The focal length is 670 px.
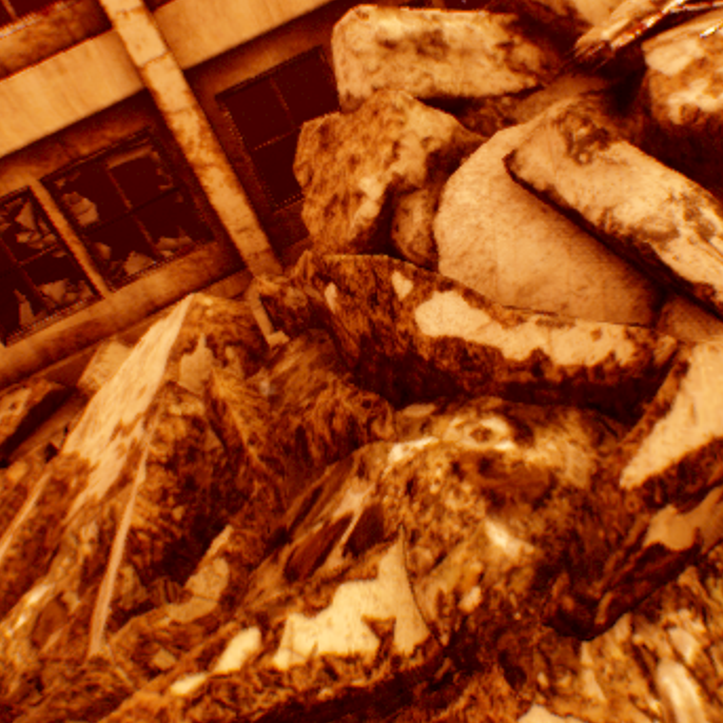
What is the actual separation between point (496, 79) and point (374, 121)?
1.41 metres

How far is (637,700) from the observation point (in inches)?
111

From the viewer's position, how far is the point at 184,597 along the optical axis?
11.7ft

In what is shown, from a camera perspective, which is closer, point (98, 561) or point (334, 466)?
point (334, 466)

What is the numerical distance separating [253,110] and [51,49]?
817 cm

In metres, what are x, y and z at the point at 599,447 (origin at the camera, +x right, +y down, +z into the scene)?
(1.13, 0.38, 3.31)

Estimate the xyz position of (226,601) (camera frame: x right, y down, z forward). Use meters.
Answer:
(-0.67, 1.15, 3.60)

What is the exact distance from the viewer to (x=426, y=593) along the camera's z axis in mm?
3118

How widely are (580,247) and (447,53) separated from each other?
8.82 feet

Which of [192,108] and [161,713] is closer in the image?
[161,713]

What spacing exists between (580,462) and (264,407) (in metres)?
2.07

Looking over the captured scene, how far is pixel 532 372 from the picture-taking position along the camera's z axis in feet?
11.9

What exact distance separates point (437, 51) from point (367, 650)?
199 inches

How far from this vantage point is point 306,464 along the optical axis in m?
4.14

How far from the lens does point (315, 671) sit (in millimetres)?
2855

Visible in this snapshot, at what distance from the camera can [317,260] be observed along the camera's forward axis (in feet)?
14.2

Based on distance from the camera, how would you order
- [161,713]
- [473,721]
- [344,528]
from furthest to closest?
1. [344,528]
2. [473,721]
3. [161,713]

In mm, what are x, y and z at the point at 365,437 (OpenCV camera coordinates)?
(23, 382, 3803)

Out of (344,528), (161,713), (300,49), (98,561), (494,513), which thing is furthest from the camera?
(300,49)

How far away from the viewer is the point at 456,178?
209 inches

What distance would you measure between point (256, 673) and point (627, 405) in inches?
83.9

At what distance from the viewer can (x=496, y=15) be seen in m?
6.25

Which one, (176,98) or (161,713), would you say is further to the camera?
(176,98)
